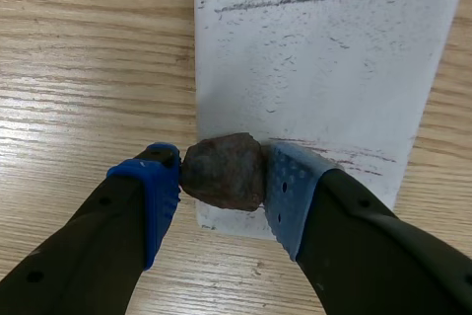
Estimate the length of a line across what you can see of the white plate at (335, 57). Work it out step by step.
Physical span ≈ 6.0 cm
Edges: (195, 63), (438, 63)
Apparent span = 438 − 195 = 243 px
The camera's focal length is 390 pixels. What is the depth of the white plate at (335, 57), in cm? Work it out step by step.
Depth = focal length × physical span ÷ apparent span = 390 × 6.0 ÷ 243 = 9.6 cm
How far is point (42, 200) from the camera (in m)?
0.161
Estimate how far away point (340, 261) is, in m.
0.100
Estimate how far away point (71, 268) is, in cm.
7.8
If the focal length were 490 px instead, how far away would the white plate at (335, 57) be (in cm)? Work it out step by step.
Depth = focal length × physical span ÷ apparent span = 490 × 6.0 ÷ 243 = 12.1 cm
